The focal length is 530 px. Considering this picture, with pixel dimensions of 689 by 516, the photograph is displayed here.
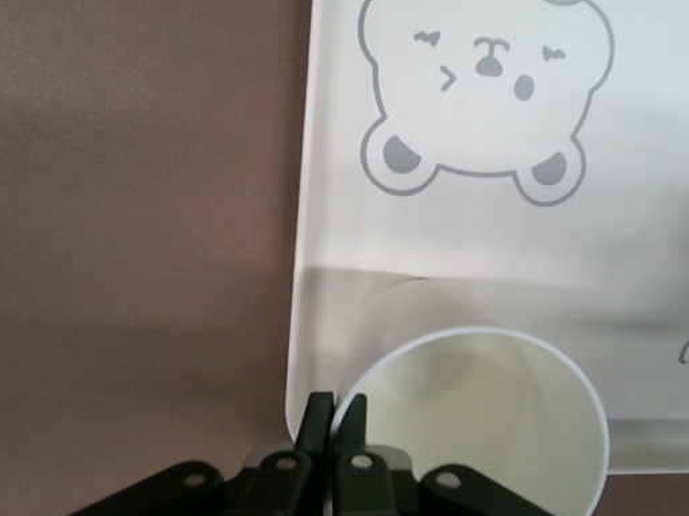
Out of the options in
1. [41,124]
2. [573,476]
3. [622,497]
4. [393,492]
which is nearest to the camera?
[393,492]

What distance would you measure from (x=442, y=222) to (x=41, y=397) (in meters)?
0.170

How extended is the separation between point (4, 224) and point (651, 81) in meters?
0.255

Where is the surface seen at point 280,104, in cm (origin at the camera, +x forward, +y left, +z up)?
(19.5, 2.4, 5.7)

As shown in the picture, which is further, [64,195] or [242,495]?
[64,195]

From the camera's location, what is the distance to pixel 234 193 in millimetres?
200

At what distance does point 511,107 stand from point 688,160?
83 millimetres

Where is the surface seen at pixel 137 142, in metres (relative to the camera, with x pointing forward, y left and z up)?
(0.192, 0.075, 0.042)

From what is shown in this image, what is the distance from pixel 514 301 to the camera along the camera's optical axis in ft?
0.717

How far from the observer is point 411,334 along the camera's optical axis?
0.140 m

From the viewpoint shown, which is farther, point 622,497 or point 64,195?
point 622,497

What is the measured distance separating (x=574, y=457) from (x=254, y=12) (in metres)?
0.183

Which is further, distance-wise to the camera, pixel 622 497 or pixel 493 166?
pixel 622 497

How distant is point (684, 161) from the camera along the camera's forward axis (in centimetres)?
21.3

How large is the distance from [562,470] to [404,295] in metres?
0.078

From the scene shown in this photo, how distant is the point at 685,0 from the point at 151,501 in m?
0.249

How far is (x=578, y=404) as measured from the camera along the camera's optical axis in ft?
0.504

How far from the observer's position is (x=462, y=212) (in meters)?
0.208

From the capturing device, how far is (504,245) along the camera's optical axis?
0.213 meters

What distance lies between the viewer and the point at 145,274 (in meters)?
0.202

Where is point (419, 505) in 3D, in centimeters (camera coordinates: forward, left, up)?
(11.1, -1.6, -5.2)

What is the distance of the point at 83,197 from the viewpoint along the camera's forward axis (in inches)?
7.65

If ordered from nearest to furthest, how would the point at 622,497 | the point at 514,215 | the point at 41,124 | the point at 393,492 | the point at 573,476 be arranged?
the point at 393,492, the point at 573,476, the point at 41,124, the point at 514,215, the point at 622,497
